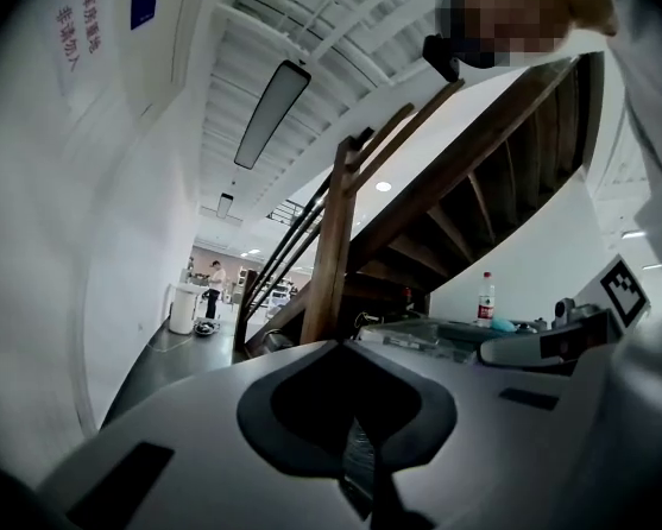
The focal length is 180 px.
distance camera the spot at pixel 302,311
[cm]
about 141.3 centimeters
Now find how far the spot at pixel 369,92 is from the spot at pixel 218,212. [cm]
about 300.4 centimeters
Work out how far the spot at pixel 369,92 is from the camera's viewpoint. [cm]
about 97.4 centimeters
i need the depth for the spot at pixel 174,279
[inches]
about 110.1 inches
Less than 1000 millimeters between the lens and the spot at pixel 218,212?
no
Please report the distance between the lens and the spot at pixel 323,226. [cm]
about 115.5 centimeters
